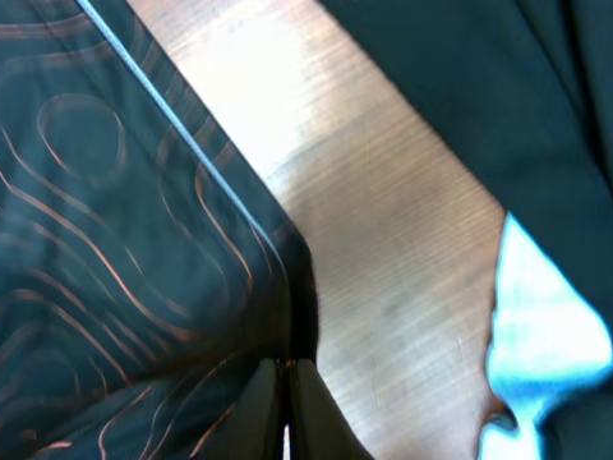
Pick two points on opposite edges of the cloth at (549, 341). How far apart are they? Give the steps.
Actual span ≈ 6.3 cm
Edge pixels: (491, 337), (611, 347)
Apparent span = √((611 − 491)² + (347 − 337)²) = 120 px
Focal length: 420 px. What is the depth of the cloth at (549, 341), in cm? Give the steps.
Depth = focal length × actual span / apparent span = 420 × 6.3 / 120 = 22.1 cm
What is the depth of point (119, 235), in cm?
21.9
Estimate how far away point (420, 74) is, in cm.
19.5
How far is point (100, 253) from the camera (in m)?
0.22
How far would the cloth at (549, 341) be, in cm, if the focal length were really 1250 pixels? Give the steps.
Depth = focal length × actual span / apparent span = 1250 × 6.3 / 120 = 65.6 cm
